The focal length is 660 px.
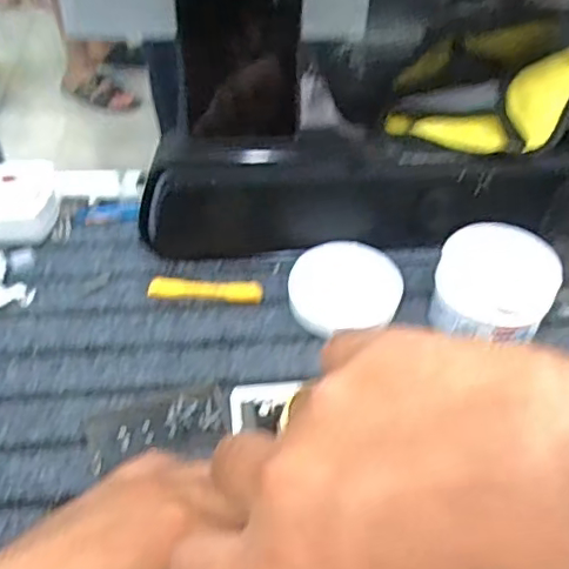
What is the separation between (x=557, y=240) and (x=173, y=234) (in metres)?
0.283

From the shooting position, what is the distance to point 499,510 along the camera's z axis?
126 mm

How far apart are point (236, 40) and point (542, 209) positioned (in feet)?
0.815

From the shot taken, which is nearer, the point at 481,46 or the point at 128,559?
the point at 128,559

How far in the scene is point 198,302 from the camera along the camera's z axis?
1.543 feet

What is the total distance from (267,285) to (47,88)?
2.235 m

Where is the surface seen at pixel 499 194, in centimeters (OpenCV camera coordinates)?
(15.7, -6.6, 47.6)

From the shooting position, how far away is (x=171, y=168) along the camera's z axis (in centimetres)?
45.7

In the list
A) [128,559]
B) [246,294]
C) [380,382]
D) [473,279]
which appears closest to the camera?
[380,382]

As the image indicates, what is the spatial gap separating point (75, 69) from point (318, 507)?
2265 millimetres

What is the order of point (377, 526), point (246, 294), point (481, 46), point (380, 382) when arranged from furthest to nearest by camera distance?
point (481, 46)
point (246, 294)
point (380, 382)
point (377, 526)

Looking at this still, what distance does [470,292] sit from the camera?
425mm

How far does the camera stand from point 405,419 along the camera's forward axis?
0.149 metres

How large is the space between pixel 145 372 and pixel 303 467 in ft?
0.943

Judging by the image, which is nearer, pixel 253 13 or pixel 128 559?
pixel 128 559

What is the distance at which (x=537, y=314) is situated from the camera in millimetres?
418

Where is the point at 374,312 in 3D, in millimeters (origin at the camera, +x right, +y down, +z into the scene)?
(63, 19, 455)

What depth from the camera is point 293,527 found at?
0.490ft

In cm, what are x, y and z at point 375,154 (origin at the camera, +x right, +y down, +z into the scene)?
(6.7, -9.6, 48.3)

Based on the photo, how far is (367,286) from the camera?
46.7 cm

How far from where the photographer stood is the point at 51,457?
14.90 inches

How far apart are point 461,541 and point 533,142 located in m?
0.406

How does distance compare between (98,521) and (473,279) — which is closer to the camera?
(98,521)
